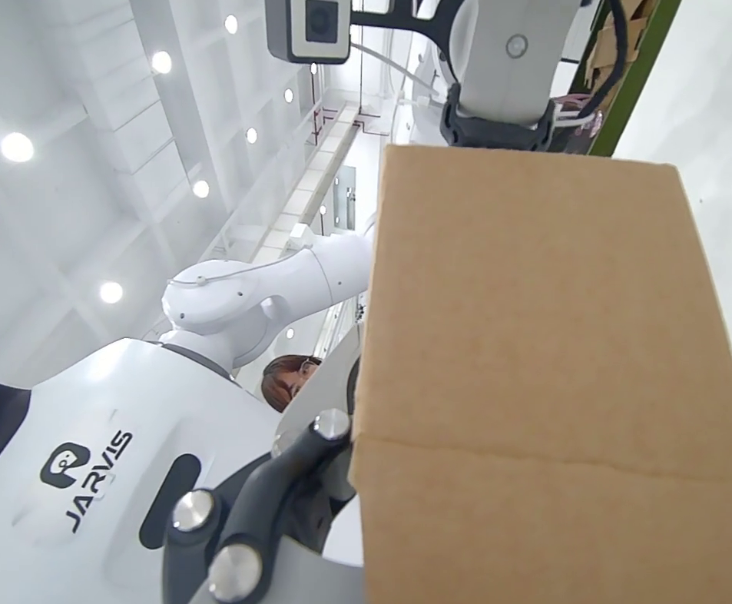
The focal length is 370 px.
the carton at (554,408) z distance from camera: 0.06 m
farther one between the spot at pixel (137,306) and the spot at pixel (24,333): The spot at pixel (137,306)
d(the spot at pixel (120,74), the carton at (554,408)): 5.41 m
